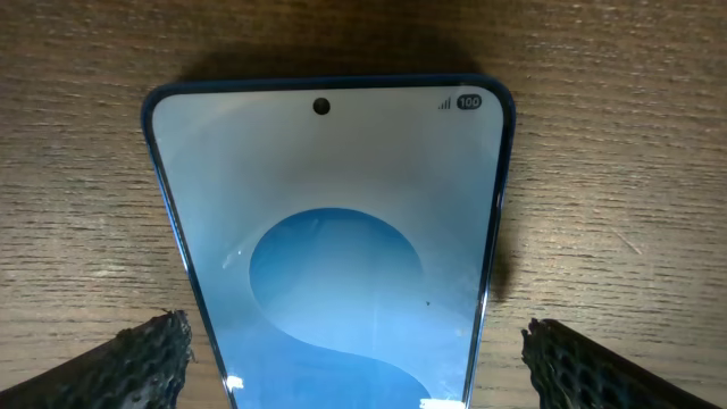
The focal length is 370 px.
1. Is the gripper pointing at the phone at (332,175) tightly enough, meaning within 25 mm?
No.
